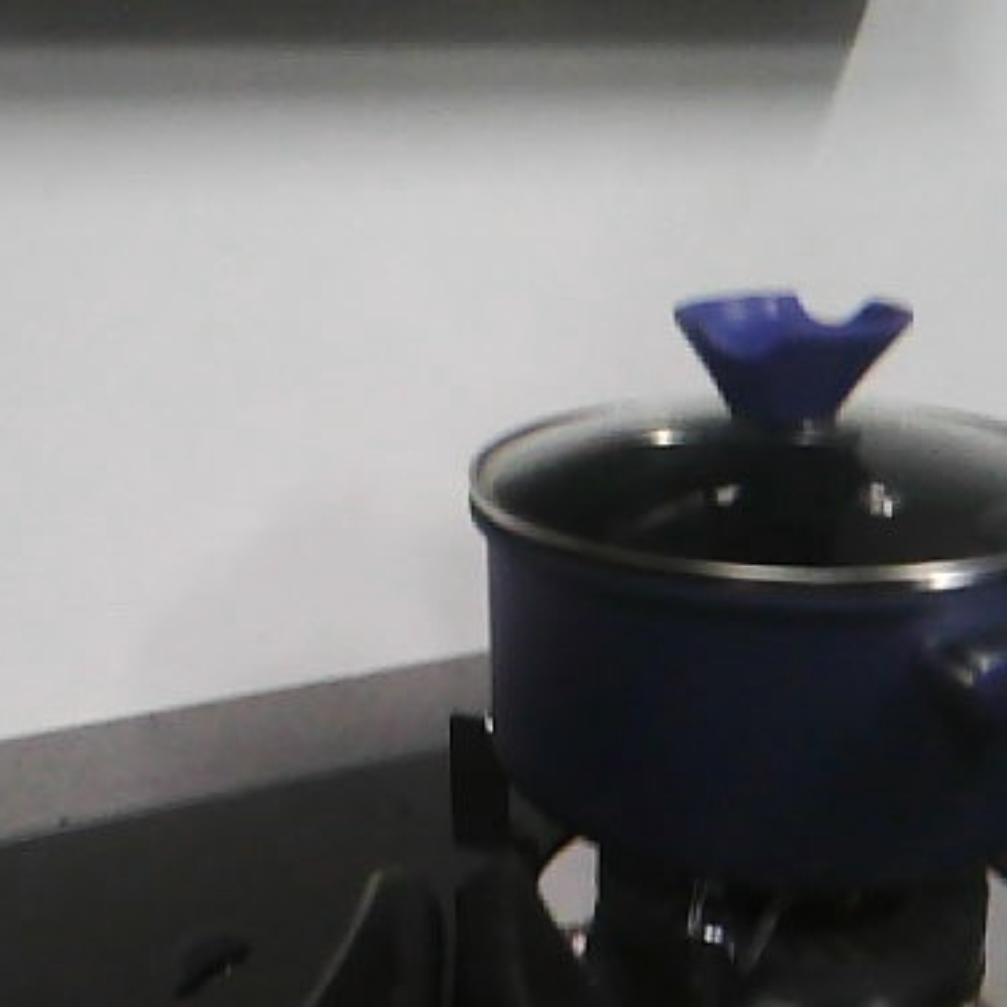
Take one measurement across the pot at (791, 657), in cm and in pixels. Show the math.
True size ≈ 14.8 cm
Edges: (865, 306), (916, 877)
Apparent size = √((916 − 865)² + (877 − 306)²) = 573 px
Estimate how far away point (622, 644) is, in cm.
31.7
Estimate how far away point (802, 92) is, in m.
0.607
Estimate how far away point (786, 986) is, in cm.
34.0
